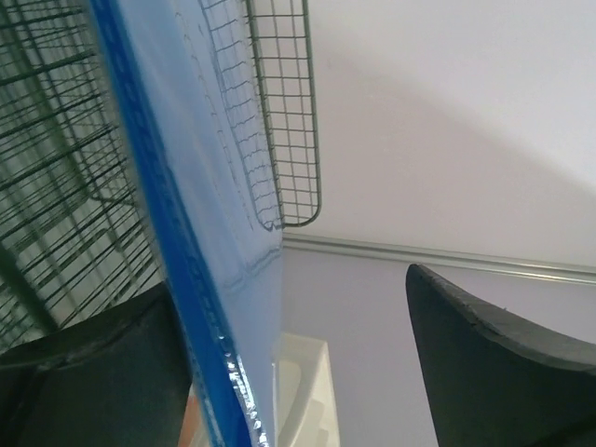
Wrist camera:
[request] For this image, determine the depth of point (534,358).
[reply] 6.4 centimetres
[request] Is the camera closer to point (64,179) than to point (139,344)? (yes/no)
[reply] no
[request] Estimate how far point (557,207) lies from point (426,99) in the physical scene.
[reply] 31.0 centimetres
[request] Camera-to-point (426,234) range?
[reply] 75.6 centimetres
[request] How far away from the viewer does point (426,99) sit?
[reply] 41.3 centimetres
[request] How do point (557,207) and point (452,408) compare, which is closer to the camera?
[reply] point (452,408)
